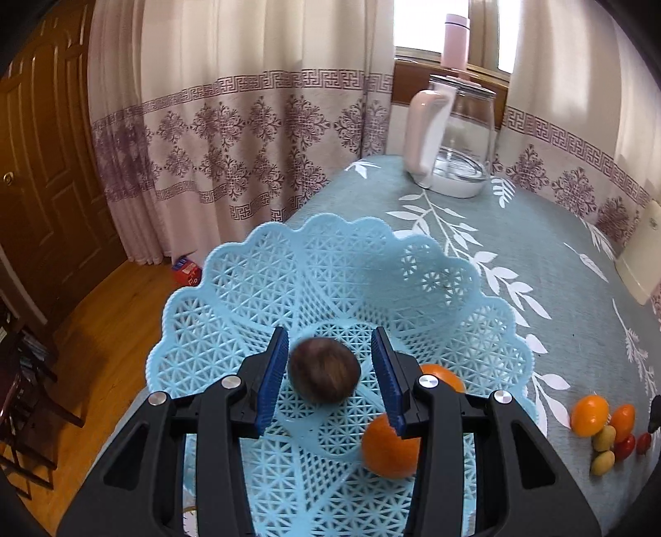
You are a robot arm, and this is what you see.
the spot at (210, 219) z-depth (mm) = 928
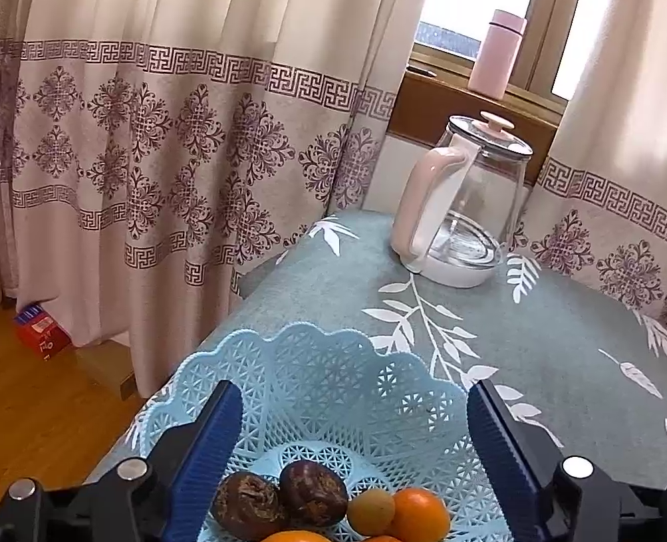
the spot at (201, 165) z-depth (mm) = 708
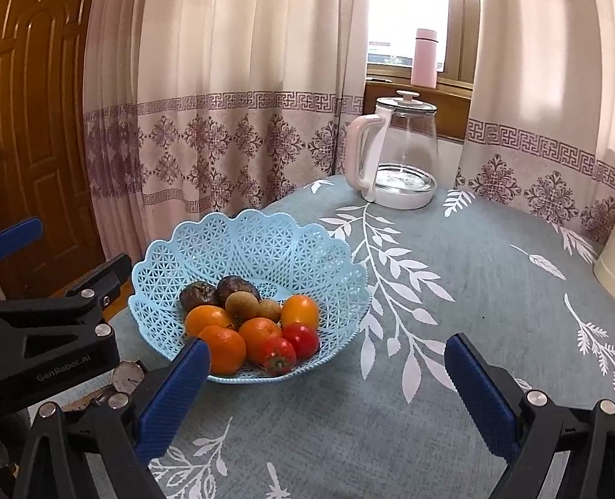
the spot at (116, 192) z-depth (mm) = 1238
